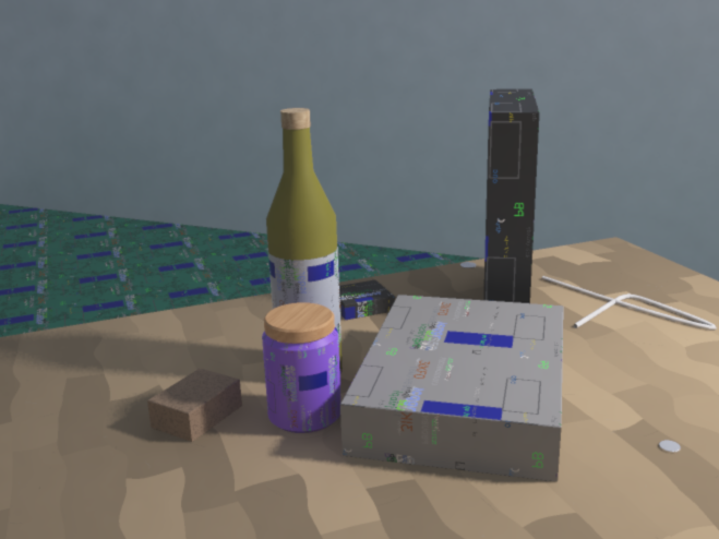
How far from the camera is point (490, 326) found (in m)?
0.88

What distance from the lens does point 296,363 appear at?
2.478 feet

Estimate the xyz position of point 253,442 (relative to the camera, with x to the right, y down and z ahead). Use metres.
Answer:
(-0.105, 0.171, 0.776)

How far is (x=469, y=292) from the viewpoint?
1124 millimetres

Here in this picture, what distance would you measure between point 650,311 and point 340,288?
0.41 meters

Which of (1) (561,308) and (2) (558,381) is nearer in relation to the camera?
(2) (558,381)

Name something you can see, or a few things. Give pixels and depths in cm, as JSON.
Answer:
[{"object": "box", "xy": [364, 299], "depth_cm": 105.3}, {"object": "jar", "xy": [301, 367], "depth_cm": 75.7}, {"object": "bottle", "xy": [302, 227], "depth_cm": 81.6}]

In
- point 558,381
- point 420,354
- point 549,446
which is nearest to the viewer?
point 549,446

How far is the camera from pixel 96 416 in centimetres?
83.2

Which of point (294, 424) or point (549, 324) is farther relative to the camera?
point (549, 324)

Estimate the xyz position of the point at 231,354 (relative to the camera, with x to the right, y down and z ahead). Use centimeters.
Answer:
(-15.6, 10.4, 96.2)

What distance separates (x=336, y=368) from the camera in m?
0.79

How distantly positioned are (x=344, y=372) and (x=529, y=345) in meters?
0.21

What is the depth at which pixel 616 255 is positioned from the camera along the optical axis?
4.106ft

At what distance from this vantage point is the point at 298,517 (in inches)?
26.22

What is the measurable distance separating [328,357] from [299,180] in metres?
0.19

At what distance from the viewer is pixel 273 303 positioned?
0.87 metres

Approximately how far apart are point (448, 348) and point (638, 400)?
20.7 cm
